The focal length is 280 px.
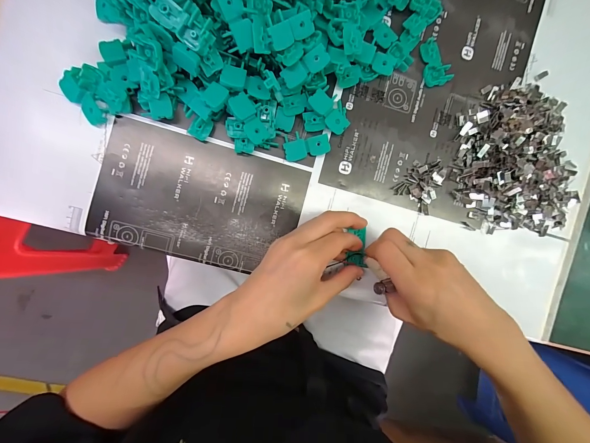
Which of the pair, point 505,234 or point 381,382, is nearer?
point 505,234

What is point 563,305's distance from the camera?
1.022 ft

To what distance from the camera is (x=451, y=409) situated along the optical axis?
92.1cm

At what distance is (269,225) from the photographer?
10.43 inches

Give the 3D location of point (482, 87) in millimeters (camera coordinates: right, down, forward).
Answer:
(193, -138, 286)

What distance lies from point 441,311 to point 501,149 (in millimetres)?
182

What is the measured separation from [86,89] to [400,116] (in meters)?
0.28

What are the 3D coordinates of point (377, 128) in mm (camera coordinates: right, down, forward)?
(82, -92, 274)

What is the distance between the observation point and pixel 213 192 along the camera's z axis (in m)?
0.26

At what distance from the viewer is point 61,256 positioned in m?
0.64

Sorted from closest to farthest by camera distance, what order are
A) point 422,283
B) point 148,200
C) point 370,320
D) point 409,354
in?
point 422,283 → point 148,200 → point 370,320 → point 409,354

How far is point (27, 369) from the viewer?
0.95 m

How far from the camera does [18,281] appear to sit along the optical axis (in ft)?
2.80

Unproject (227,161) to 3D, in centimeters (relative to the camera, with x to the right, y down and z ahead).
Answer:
(-6.3, -5.6, 25.8)

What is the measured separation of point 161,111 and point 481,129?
0.31 metres

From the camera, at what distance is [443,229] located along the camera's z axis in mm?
288

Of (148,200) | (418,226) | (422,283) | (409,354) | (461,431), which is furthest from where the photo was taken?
(409,354)

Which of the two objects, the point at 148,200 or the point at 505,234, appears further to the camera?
the point at 505,234

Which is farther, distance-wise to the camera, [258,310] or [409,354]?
[409,354]

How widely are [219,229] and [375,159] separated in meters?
0.17

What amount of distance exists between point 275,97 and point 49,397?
0.33m

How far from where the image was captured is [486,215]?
0.29 m

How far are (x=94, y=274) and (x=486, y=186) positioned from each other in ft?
3.38
